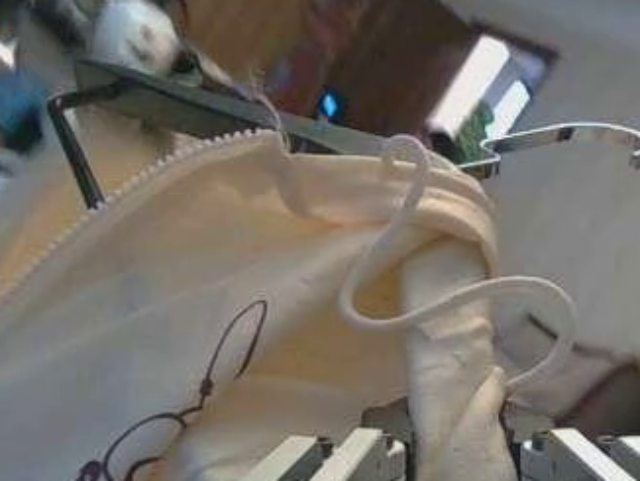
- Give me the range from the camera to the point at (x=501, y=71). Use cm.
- Roughly 508.6 cm.
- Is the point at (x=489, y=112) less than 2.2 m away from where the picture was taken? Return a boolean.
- false
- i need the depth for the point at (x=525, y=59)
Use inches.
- Maybe 195.1 in.
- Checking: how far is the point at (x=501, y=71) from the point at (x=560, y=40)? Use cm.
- About 46.6 cm apart.
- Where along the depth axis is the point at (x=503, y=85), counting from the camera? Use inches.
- 198.0 in from the camera.
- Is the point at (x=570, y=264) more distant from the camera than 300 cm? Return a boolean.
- true
